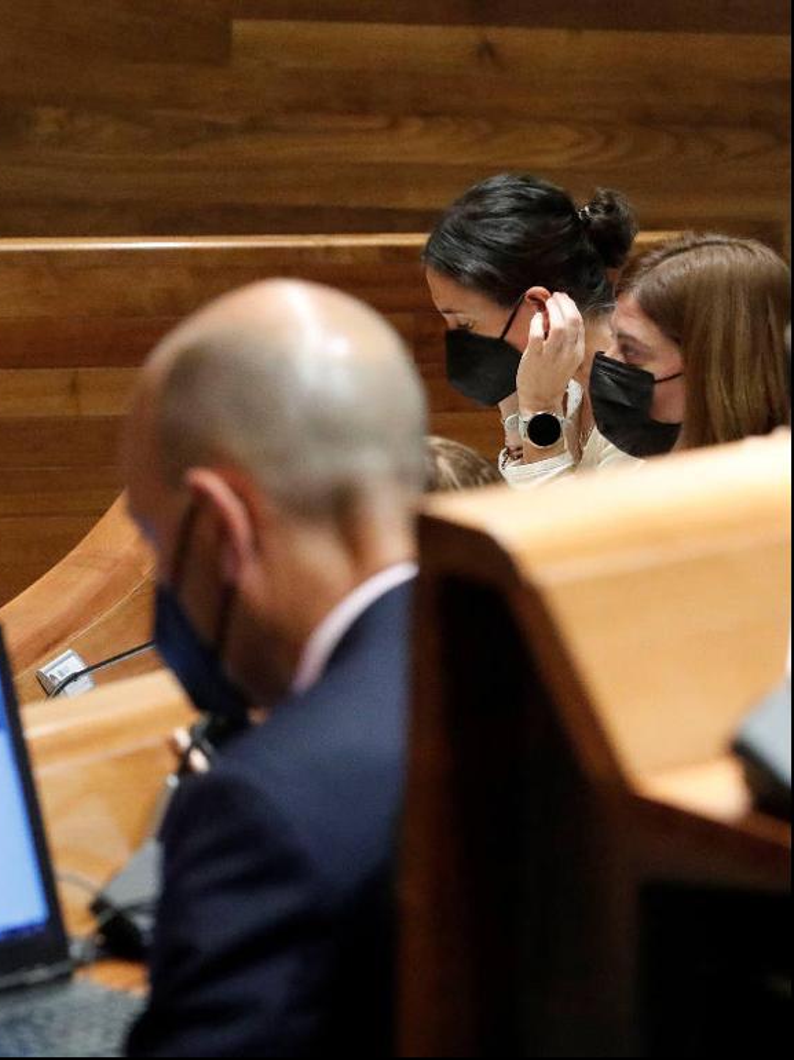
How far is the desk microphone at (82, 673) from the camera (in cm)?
883.5
